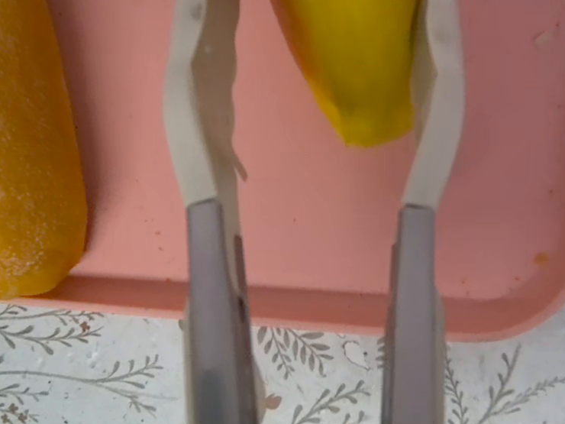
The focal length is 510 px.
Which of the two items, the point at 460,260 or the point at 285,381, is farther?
the point at 285,381

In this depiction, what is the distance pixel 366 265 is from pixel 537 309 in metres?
0.055

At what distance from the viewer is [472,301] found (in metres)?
0.163

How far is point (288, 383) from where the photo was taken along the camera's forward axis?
184mm

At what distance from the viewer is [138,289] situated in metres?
0.193

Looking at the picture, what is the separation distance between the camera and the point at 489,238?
16.1 centimetres

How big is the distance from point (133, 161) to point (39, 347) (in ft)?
0.276

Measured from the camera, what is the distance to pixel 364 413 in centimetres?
17.6

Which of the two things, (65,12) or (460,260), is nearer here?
(460,260)

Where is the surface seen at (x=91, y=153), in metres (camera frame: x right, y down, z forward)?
(-0.071, -0.020, 0.201)

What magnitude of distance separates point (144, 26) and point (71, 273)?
0.091 m

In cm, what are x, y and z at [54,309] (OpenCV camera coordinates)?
(-9.1, 3.8, 21.2)

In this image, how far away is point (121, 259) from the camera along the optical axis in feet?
0.653

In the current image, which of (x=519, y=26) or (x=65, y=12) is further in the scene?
(x=65, y=12)

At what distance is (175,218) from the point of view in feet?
0.631

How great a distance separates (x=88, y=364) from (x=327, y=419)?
9.8 centimetres

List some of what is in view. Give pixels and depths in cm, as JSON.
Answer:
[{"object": "pink tray", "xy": [509, 47], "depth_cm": 16.0}]

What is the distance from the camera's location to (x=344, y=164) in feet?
0.573
